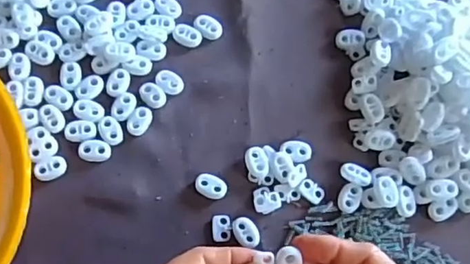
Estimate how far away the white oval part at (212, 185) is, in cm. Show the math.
Edge pixels: (194, 186), (227, 186)
Physical size ≈ 2.4 cm
Size in pixels = 227 − 194 = 33 px
Focal length ≈ 550 px
Depth = focal length × physical size ÷ size in pixels = 550 × 2.4 ÷ 33 = 40.0 cm
